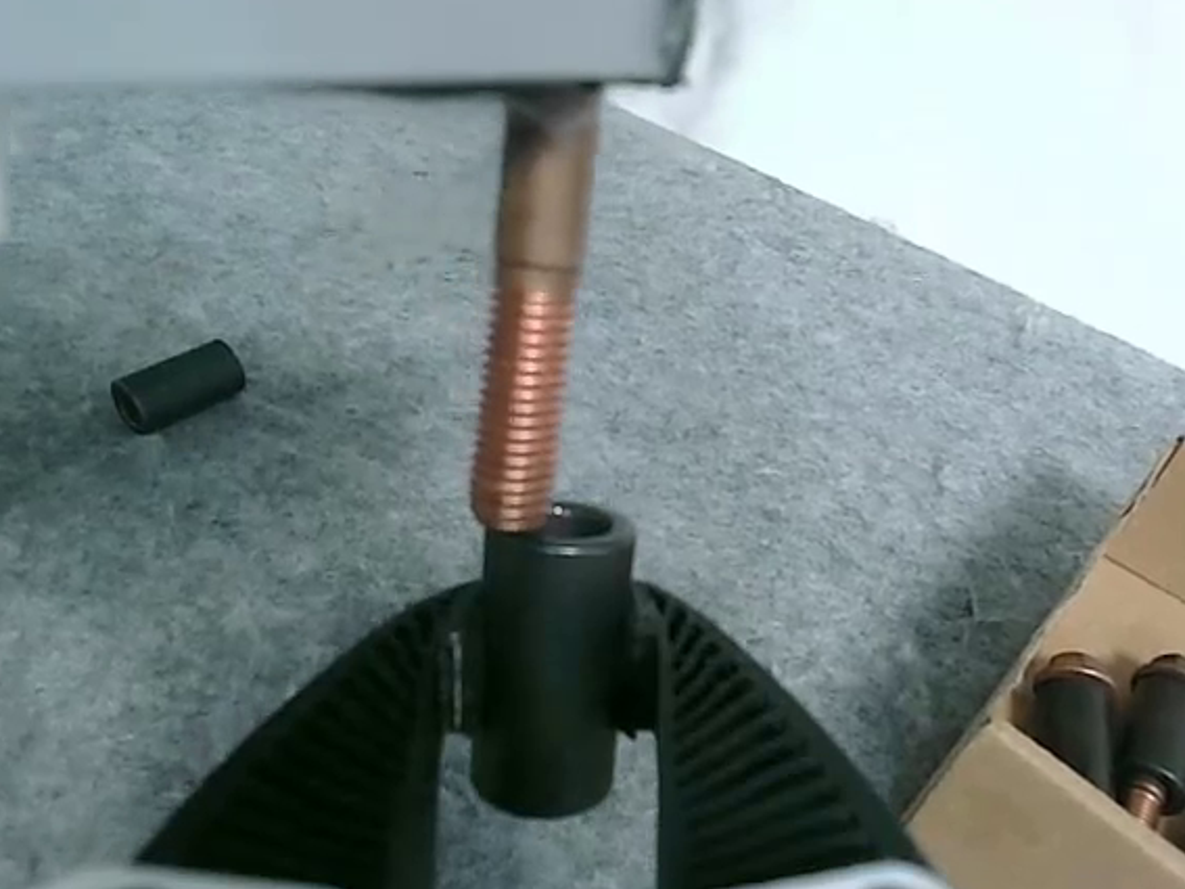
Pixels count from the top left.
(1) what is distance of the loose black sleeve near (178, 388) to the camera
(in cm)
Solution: The distance between the lens and the loose black sleeve near (178, 388) is 27.8 centimeters.
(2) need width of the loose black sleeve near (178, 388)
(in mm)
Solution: To fit around the loose black sleeve near (178, 388), the fingers should spread 19 millimeters.
